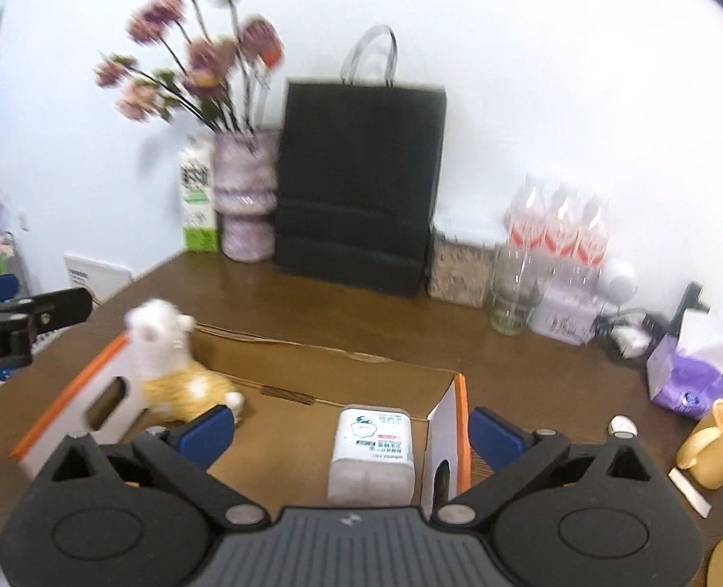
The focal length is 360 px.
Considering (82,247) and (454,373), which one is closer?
(454,373)

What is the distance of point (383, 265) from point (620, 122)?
1.620ft

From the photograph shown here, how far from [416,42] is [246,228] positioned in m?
0.45

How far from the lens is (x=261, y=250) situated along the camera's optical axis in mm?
648

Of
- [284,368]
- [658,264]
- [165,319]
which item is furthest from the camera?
[658,264]

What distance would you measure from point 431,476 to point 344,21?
0.68m

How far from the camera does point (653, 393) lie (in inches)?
15.13

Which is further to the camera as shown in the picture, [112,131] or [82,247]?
[82,247]

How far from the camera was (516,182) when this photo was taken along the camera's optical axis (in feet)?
1.83

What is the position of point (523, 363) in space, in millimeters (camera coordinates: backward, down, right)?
(-447, 91, 220)

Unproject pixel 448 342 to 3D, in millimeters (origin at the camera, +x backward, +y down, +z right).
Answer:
(-479, 65, 119)

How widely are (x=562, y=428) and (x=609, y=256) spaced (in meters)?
0.36

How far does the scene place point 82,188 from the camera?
844mm

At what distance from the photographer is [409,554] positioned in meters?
0.04

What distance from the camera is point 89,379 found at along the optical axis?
253 mm

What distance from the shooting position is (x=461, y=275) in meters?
0.55

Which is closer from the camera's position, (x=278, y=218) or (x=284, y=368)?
(x=284, y=368)

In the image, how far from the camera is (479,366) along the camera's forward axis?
43.6cm

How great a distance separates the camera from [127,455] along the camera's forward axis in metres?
0.07

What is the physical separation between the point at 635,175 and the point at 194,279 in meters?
0.80

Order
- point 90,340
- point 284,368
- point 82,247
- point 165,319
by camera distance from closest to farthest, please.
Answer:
point 165,319
point 284,368
point 90,340
point 82,247

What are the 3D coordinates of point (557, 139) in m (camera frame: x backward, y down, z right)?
(-0.500, -0.264, 0.328)

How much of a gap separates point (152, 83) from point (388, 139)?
408 mm
